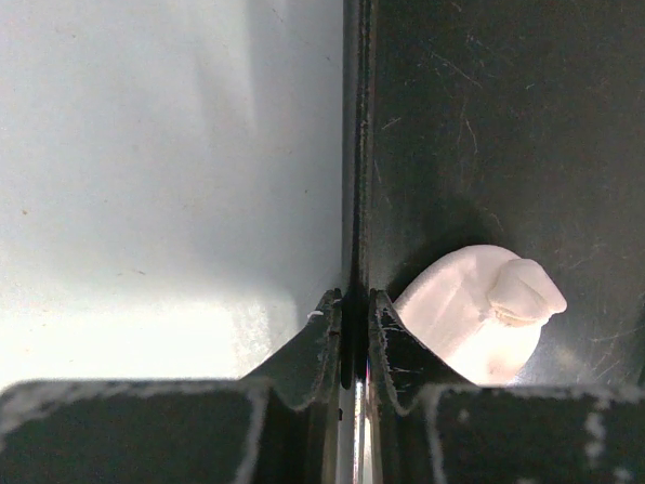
The distance from the camera to the spot at [229, 113] is 11.5 centimeters.
The distance from the camera to the spot at [357, 37] is 11.6 centimeters.
The distance from the camera to the spot at [185, 196] is 12.0 centimeters.
The distance from the camera to the spot at [338, 138] is 12.9 centimeters.
